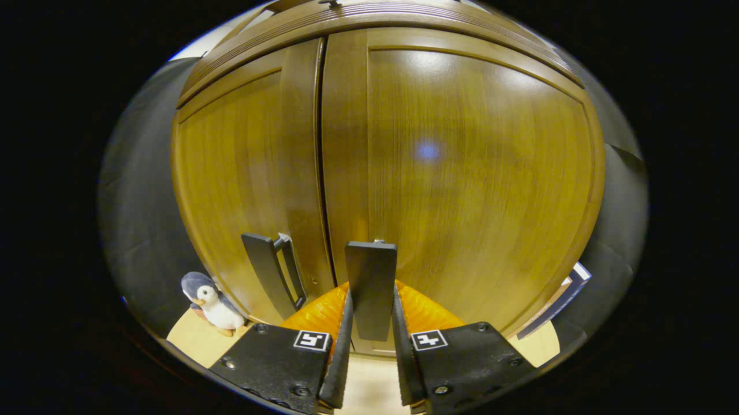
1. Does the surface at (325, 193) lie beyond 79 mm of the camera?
yes
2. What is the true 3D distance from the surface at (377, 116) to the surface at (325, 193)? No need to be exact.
approximately 70 mm
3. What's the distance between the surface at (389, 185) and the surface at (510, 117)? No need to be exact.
approximately 105 mm
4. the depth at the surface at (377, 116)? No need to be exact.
approximately 101 mm
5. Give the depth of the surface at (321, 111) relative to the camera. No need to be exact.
approximately 103 mm
